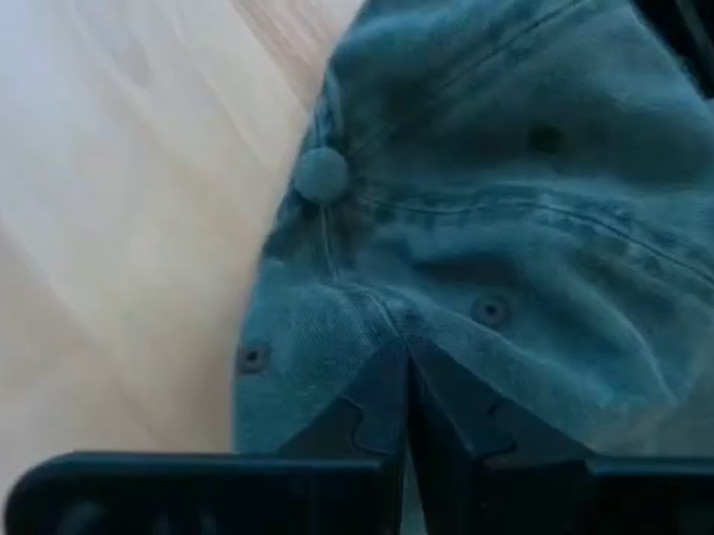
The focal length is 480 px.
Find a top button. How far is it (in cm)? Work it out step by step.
Position in the image: (320, 180)
Edge pixels: (321, 147), (321, 204)
Size in the image = 204 - 147 = 57 px
True size ≈ 1.7 cm
Distance = focal length × true size / size in the image = 480 × 1.7 / 57 = 14.3 cm
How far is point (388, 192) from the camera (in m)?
0.14
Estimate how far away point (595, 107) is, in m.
0.12
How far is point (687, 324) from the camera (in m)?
0.11
